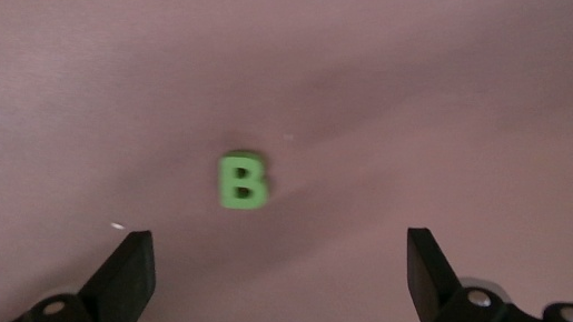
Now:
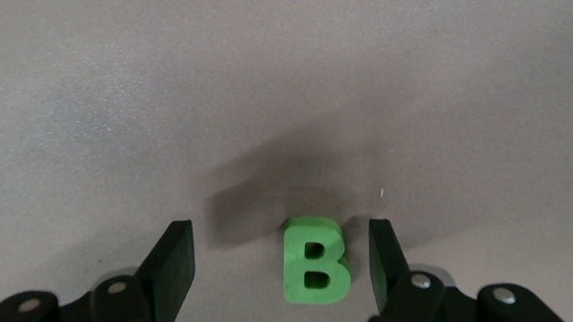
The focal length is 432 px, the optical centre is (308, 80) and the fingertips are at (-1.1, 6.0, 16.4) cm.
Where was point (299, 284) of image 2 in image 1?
[231, 196]
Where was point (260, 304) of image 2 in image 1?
[204, 209]
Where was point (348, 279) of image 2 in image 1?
[266, 192]
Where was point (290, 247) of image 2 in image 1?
[223, 171]
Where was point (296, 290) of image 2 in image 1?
[229, 199]
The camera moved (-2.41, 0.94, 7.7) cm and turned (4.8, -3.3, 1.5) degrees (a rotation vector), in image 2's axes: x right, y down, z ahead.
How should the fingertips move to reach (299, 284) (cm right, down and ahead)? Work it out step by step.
Same point in image 1: (231, 196)
Lens distortion: small
Corrected for the turn = (231, 196) rotated by (-4.8, 3.3, -1.5) degrees = (258, 236)
Shift in y = 236 - 284 = -48 px
Pixels from centre = 236 - 80 = 156 px
Depth = (focal length * move down - pixels from centre * move ahead) / shift = (432 * 0.94 - 156 * 7.7) / (-48) = (406.08 - 1201.2) / (-48) = -795.12 / (-48) = 16.6 cm
Right of the camera = (x - centre x) * depth / focal length = (299 - 308) * 16.6 / 432 = -0.3 cm
Down from the camera = (y - centre y) * depth / focal length = (284 - 80) * 16.6 / 432 = 7.8 cm
Offset = (right, down, depth) - fingertips = (-0.3, 7.8, 16.6) - (-1.1, 6.0, 16.4) = (0.8, 1.8, 0.2) cm
Between the fingers? no
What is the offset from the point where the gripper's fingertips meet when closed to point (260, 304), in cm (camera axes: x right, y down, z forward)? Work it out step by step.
Same point in image 1: (204, 209)
Lens distortion: small
Corrected for the turn = (204, 209) rotated by (-4.8, 3.3, -1.5) degrees = (231, 250)
Shift in y = 250 - 304 = -54 px
Pixels from centre = 250 - 80 = 170 px
Depth = (focal length * move down - pixels from centre * move ahead) / shift = (432 * 0.94 - 170 * 7.7) / (-54) = (406.08 - 1309) / (-54) = -902.92 / (-54) = 16.7 cm
Right of the camera = (x - centre x) * depth / focal length = (260 - 308) * 16.7 / 432 = -1.9 cm
Down from the camera = (y - centre y) * depth / focal length = (304 - 80) * 16.7 / 432 = 8.7 cm
Offset = (right, down, depth) - fingertips = (-1.9, 8.7, 16.7) - (-1.1, 6.0, 16.4) = (-0.8, 2.7, 0.3) cm
Between the fingers? no
